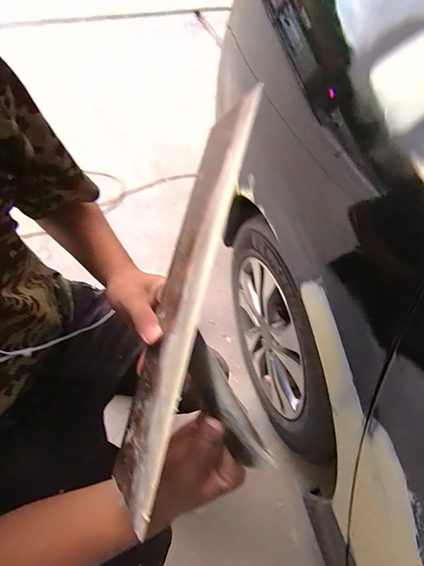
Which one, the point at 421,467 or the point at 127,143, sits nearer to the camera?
the point at 421,467

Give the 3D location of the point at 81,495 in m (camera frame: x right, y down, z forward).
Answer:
(-0.141, 0.230, 0.323)

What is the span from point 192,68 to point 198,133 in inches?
25.24

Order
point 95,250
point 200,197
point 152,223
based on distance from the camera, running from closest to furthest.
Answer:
point 200,197
point 95,250
point 152,223

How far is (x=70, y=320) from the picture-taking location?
513mm

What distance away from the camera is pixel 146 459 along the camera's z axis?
0.232 metres

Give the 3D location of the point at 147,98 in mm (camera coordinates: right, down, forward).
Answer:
(-359, -1028, 1657)

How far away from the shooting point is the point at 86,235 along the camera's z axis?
380 mm

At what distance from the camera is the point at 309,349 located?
568mm

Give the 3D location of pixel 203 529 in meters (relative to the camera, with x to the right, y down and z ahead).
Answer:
(-0.024, 0.724, 0.874)

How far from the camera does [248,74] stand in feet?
3.831

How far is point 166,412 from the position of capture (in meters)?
0.225

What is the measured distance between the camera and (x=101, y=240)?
38.0cm

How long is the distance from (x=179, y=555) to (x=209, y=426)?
874 mm

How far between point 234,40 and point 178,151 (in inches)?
22.07

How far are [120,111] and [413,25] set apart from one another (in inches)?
64.60

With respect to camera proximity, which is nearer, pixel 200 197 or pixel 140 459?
pixel 140 459

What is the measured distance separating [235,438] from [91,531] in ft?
0.615

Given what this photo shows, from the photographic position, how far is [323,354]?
1.429ft

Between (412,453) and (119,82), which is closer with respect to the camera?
(412,453)

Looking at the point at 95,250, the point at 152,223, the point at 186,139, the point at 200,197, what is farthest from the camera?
the point at 186,139

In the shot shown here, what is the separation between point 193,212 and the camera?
30.0cm

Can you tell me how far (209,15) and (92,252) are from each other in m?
2.482
